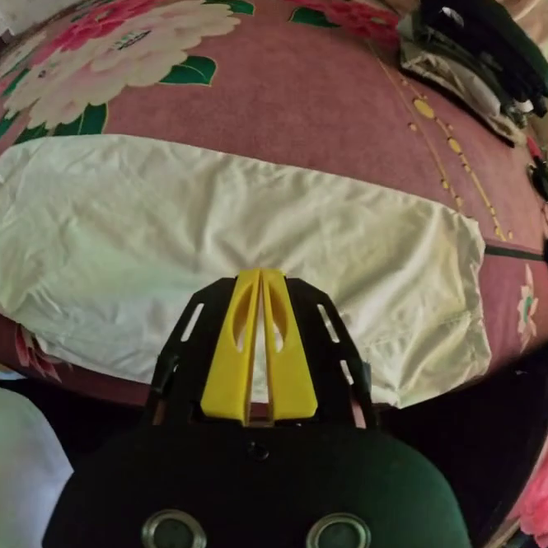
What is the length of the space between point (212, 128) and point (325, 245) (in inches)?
9.50

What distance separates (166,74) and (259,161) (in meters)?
0.290

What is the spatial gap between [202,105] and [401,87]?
1.458ft

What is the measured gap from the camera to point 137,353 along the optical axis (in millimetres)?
235

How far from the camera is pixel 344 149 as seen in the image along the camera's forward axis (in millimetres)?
318

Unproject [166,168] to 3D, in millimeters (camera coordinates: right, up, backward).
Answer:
(-143, 143, -270)

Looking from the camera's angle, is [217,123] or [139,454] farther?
[217,123]

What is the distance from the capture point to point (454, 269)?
29.8cm

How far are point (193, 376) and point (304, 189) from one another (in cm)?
26.6

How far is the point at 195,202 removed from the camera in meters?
0.266

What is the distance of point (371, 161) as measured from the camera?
321 mm

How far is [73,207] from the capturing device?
0.245m

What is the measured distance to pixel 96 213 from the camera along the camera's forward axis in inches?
9.78

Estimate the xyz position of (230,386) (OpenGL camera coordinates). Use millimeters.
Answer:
(-13, -33, -63)

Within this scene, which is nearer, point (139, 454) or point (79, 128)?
point (139, 454)

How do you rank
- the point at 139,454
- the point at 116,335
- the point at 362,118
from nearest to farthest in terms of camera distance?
1. the point at 139,454
2. the point at 116,335
3. the point at 362,118

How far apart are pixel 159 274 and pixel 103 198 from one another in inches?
5.71

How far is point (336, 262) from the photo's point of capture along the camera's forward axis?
27.2 cm

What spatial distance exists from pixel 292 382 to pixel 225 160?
294 mm

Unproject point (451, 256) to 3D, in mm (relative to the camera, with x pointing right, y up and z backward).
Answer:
(274, 26, -297)

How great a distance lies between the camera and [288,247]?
27.0 cm

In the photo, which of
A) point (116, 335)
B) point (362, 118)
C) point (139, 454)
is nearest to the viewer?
point (139, 454)

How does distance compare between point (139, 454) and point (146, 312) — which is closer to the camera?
point (139, 454)
